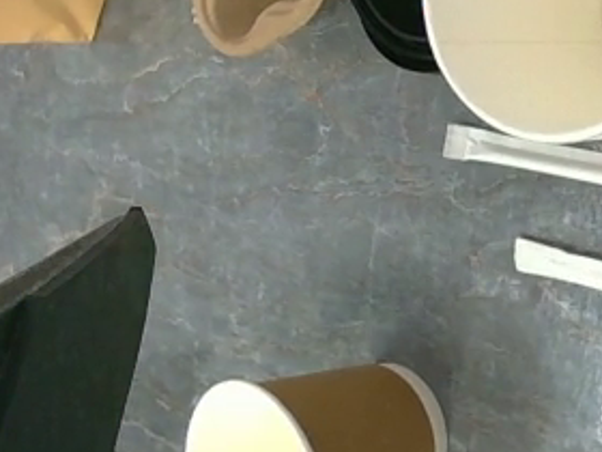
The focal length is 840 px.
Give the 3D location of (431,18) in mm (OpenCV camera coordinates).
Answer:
(39, -62, 243)

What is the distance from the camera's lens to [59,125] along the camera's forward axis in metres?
0.655

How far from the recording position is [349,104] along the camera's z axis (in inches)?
16.59

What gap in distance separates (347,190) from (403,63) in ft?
0.321

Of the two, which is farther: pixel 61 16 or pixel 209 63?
pixel 61 16

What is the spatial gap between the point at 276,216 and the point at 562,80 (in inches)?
9.49

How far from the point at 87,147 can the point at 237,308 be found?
0.195 meters

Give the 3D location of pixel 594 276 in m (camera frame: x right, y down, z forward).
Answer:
(0.116, 0.020, 0.328)

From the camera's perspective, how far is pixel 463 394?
0.389m

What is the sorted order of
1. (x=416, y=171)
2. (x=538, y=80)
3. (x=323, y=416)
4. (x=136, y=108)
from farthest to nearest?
(x=136, y=108) > (x=416, y=171) > (x=323, y=416) > (x=538, y=80)

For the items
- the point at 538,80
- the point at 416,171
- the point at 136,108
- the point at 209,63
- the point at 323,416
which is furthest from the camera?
the point at 136,108

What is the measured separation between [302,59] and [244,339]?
0.554ft

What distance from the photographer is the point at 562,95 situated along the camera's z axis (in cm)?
24.6

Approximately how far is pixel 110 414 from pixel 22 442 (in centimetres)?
3.1

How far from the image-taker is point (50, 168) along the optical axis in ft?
2.199

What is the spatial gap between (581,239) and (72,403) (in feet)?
0.840

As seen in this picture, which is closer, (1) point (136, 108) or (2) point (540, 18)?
(2) point (540, 18)

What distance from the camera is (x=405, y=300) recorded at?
409mm

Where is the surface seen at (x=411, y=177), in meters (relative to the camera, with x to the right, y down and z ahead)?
(0.053, -0.023, 0.396)

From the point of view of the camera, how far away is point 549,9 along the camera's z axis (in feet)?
0.876

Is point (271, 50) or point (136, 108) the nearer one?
point (271, 50)

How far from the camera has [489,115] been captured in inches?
9.16

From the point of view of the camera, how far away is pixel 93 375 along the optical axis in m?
0.129
